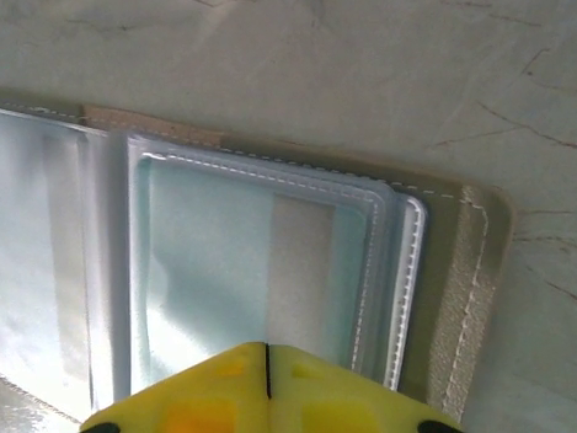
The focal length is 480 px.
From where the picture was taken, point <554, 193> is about 84 mm away.
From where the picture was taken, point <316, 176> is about 92 mm away.
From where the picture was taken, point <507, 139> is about 84 mm away.
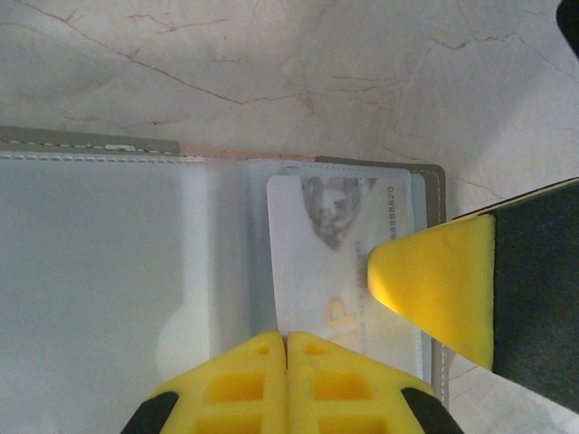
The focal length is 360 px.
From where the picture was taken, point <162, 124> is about 91 mm away.
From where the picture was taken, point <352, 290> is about 108 mm away.
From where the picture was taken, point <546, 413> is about 191 mm away.
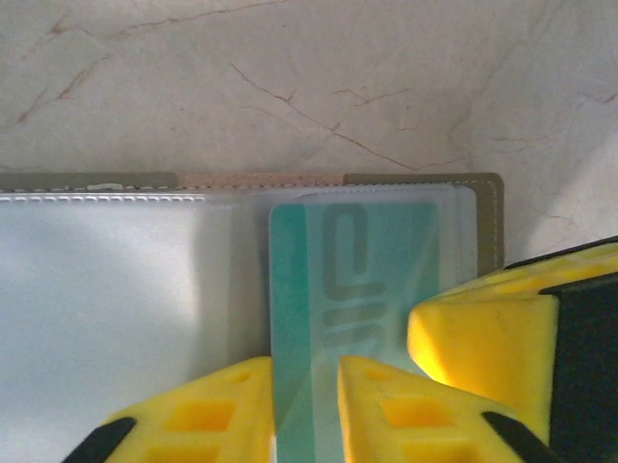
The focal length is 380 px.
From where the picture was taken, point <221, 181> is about 90 mm away.
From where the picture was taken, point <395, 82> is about 110 mm away.
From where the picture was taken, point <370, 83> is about 106 mm away.
